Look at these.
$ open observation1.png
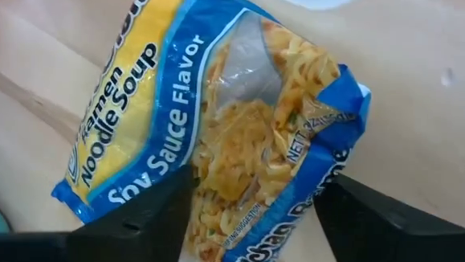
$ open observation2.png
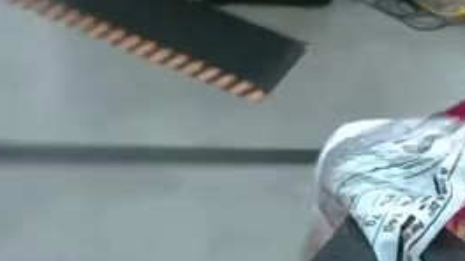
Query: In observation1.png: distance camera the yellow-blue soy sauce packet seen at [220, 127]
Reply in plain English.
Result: 0.094m.
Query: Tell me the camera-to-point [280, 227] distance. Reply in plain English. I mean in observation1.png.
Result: It's 0.087m away.
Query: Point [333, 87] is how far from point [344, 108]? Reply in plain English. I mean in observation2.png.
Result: It comes to 0.127m.
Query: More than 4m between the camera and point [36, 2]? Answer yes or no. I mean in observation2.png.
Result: No
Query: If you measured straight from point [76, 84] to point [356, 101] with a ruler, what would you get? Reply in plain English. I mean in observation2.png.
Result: Just about 0.960m.
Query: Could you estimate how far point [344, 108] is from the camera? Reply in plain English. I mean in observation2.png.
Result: Depth: 2.039m.
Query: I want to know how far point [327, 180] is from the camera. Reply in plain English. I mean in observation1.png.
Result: Depth: 0.082m.
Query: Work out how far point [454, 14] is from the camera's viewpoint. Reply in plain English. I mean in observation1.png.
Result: Point [454, 14] sits about 0.092m away.
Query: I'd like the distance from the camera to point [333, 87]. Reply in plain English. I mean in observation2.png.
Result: It's 2.132m away.
